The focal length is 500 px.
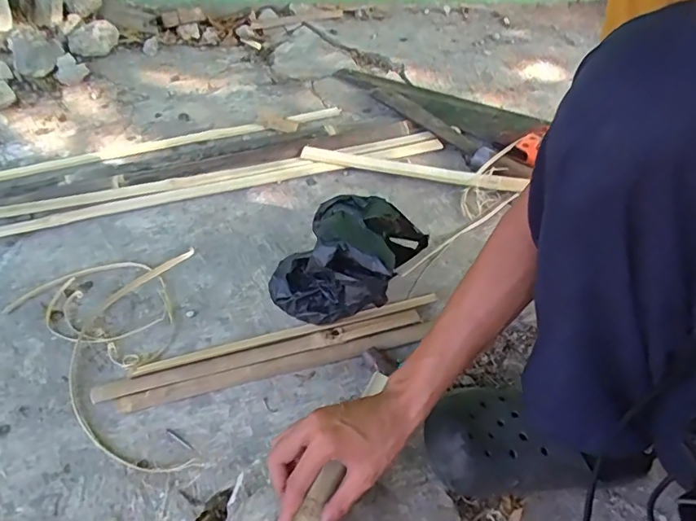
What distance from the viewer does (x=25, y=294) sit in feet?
2.314

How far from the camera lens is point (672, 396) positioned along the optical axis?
1.288ft

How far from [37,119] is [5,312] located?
1.481 ft

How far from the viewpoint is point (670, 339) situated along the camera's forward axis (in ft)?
1.135

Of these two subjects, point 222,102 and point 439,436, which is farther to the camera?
point 222,102

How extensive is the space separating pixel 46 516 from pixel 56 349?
0.202 metres

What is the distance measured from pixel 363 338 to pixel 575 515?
314 mm

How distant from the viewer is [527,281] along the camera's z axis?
487 millimetres

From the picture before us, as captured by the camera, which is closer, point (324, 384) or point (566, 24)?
point (324, 384)

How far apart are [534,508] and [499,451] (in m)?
0.106

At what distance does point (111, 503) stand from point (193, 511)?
89 millimetres

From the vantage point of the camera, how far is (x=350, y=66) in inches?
42.06

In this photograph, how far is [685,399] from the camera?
0.386m

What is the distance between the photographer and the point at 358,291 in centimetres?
58.5

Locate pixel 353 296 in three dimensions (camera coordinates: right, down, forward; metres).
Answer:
(0.006, 0.043, 0.596)

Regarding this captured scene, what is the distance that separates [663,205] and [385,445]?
323 millimetres

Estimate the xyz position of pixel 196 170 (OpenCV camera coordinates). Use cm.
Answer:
(-25.6, -15.3, 84.7)

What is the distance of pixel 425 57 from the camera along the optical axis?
1.090 m

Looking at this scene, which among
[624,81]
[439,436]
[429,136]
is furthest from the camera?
[429,136]

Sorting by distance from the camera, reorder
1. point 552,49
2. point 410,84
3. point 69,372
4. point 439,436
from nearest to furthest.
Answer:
1. point 439,436
2. point 69,372
3. point 410,84
4. point 552,49

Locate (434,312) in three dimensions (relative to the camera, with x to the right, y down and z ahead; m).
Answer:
(0.118, 0.070, 0.679)

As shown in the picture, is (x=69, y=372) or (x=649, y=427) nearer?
(x=649, y=427)

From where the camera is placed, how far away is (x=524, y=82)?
107.5 centimetres
